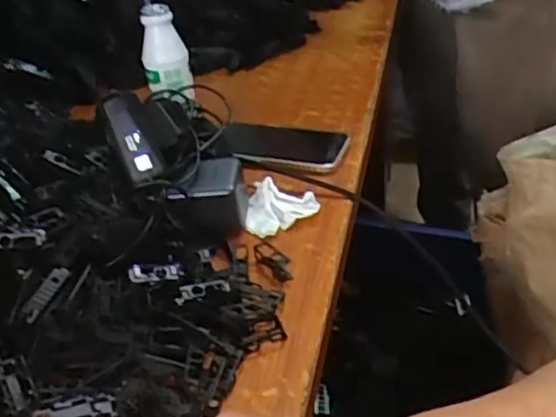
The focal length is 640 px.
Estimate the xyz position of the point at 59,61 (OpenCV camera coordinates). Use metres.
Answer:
(-0.295, -0.198, 0.860)

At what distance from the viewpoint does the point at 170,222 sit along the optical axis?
548mm

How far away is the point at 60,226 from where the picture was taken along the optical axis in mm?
499

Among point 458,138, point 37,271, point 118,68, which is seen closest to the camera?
point 37,271

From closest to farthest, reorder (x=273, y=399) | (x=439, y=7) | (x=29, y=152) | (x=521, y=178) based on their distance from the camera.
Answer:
(x=273, y=399), (x=29, y=152), (x=521, y=178), (x=439, y=7)

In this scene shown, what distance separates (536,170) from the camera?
704 millimetres

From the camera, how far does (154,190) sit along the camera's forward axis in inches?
22.09

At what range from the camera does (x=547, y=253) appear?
698mm

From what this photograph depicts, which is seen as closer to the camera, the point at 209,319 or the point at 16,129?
the point at 209,319

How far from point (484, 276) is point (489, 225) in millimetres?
72

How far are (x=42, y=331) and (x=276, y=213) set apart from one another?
0.23m

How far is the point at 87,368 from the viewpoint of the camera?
442 mm

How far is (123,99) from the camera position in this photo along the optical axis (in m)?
0.51

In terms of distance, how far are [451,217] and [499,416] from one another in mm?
1164

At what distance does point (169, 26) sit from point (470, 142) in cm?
83.6

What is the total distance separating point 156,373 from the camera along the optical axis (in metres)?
0.43

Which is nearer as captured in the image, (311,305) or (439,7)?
(311,305)

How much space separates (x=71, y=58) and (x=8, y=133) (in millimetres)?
363

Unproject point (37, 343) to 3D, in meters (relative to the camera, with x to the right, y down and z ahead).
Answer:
(-0.170, 0.096, 0.453)

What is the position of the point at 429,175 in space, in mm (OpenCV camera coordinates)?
(344, -74, 1445)

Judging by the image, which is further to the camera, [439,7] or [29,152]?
[439,7]

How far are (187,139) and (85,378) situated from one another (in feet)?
0.77

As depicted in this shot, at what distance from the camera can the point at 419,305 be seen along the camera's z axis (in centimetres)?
97.8
